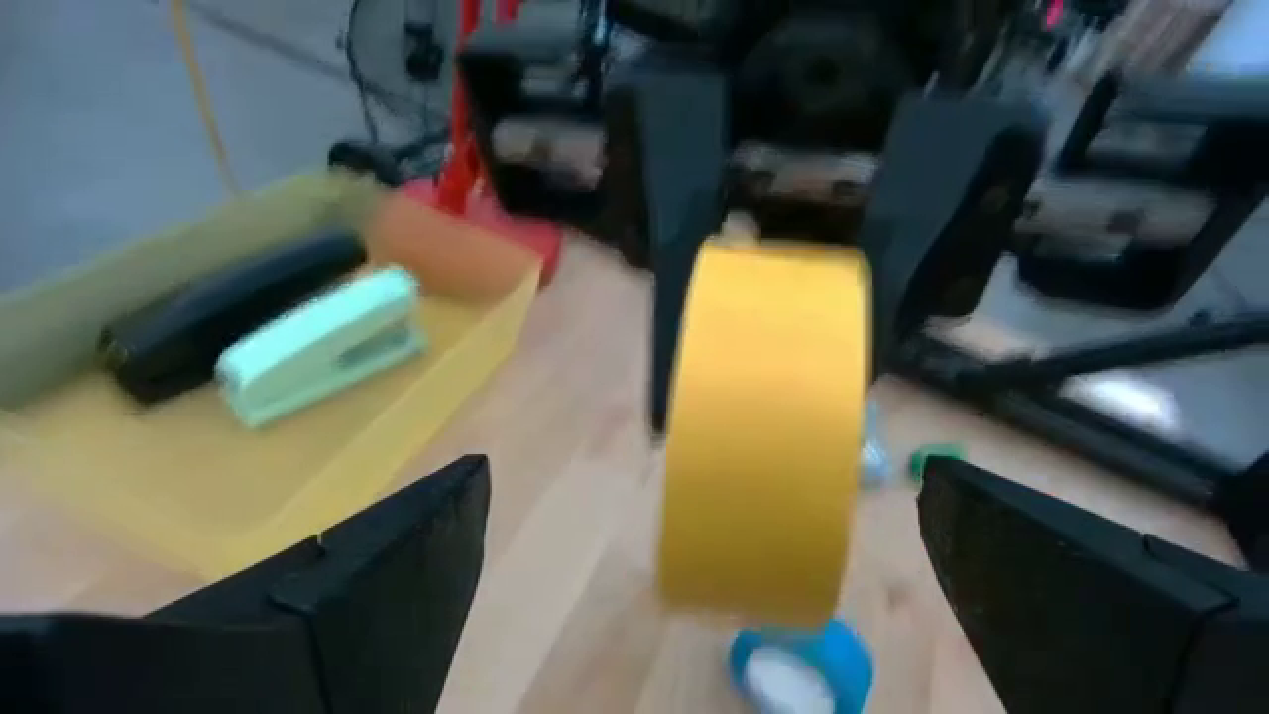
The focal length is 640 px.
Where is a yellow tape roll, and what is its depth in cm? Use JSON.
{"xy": [764, 435], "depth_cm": 8.5}
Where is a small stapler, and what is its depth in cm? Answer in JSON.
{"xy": [346, 336], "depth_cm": 37.4}
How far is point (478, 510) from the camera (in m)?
0.10
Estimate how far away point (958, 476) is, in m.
0.09
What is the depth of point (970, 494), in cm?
9.0
